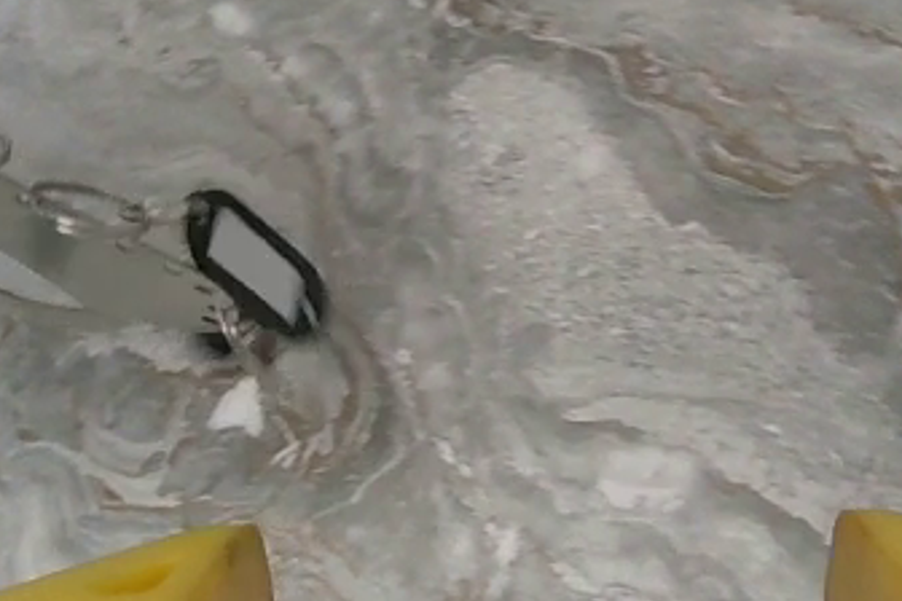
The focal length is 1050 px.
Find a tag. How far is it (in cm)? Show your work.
Pixel: (261, 272)
Endpoints: (191, 201), (318, 328)
Span in the image = sqrt((318 - 191)**2 + (328 - 201)**2) = 180 px
Real span ~ 5.4 cm
Distance = focal length * real span / span in the image = 1050 * 5.4 / 180 = 31.5 cm
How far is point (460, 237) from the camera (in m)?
0.304
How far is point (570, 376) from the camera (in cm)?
26.2
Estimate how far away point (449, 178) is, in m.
0.319
